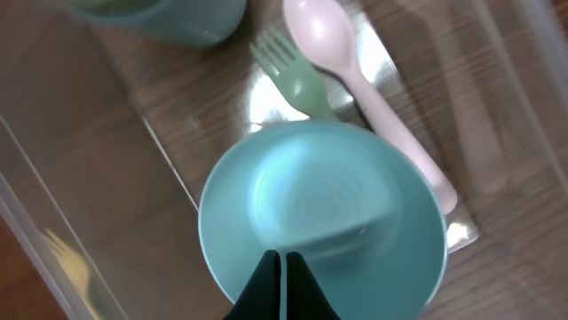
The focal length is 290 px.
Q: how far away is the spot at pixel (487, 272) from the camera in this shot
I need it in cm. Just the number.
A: 18
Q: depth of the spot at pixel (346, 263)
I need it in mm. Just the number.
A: 181
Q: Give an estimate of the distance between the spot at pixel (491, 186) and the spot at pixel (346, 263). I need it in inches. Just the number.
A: 4
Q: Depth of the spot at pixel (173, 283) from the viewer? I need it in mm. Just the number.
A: 218
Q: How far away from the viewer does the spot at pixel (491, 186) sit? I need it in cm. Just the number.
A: 18
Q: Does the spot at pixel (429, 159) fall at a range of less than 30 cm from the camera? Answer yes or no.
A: yes
